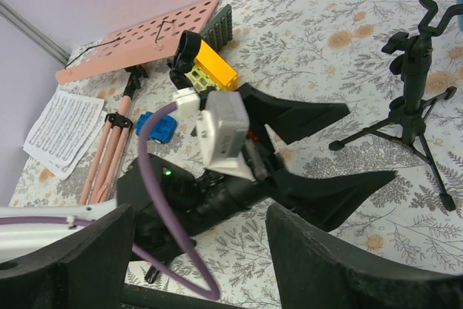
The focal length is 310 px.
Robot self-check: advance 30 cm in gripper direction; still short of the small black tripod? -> No
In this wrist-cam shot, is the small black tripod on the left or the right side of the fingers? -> Right
